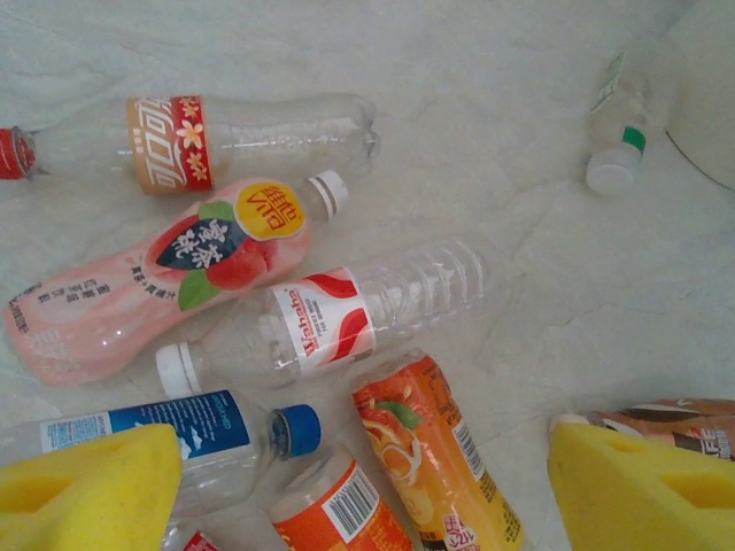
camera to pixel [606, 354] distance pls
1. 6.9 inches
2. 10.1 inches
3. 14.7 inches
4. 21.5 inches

3. 14.7 inches

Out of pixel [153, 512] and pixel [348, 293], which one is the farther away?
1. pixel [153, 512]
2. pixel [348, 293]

2. pixel [348, 293]

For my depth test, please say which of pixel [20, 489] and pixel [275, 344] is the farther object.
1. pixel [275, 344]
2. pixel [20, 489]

1. pixel [275, 344]

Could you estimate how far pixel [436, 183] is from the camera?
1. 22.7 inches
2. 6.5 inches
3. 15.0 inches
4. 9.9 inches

3. 15.0 inches

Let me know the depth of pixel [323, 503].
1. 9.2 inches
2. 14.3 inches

1. 9.2 inches

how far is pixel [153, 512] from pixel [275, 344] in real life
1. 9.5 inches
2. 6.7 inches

2. 6.7 inches

